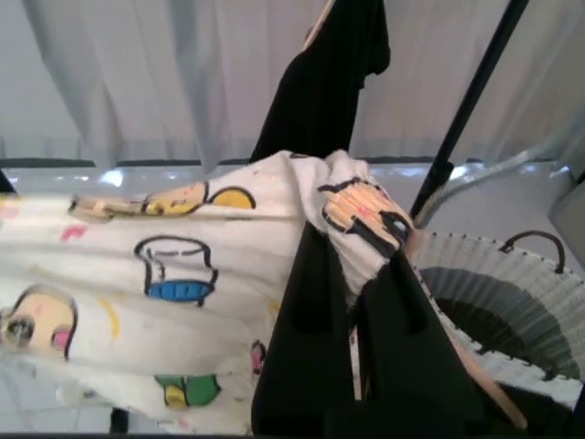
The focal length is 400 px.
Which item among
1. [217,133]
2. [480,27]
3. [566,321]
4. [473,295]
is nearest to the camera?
[566,321]

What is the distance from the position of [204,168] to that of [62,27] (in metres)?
0.655

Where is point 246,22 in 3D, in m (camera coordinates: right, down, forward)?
(-0.141, -0.622, 1.253)

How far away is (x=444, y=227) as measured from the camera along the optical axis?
1.548 meters

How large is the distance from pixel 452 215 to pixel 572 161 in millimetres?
699

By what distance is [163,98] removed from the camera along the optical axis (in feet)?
4.711

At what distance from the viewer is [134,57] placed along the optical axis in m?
1.307

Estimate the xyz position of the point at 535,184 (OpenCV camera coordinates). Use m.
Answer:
(1.102, -0.157, 1.727)

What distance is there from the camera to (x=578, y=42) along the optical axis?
1382 mm

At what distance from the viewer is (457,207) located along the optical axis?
1.621 metres

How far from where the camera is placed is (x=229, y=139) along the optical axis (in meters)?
1.612

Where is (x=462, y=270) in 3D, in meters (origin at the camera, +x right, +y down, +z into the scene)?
(0.465, 0.138, 1.051)

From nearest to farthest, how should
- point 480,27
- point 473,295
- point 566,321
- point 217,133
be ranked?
point 566,321 → point 473,295 → point 480,27 → point 217,133

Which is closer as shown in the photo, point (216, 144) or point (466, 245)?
point (466, 245)

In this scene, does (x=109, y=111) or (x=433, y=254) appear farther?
(x=109, y=111)

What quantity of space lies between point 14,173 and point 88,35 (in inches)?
26.87

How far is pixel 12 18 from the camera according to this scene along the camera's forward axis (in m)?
1.162

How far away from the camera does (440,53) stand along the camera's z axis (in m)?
1.387

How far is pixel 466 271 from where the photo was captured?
1.052 meters

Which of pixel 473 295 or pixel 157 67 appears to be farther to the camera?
pixel 157 67

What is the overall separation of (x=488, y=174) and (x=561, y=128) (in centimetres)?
37.9

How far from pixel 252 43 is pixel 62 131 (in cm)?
79.1

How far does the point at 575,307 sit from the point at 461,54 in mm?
941
